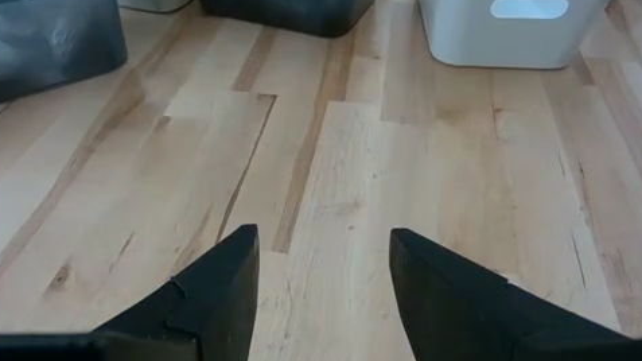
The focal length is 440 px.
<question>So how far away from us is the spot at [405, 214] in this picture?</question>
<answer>0.283 meters.</answer>
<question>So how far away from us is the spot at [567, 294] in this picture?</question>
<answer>0.247 meters.</answer>
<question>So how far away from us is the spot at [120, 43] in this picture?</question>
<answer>0.388 meters.</answer>
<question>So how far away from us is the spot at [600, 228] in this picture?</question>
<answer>0.280 meters.</answer>
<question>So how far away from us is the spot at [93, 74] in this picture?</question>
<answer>0.385 meters.</answer>
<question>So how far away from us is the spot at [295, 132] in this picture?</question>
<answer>0.336 meters.</answer>
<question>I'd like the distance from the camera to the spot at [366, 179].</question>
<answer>0.303 meters.</answer>
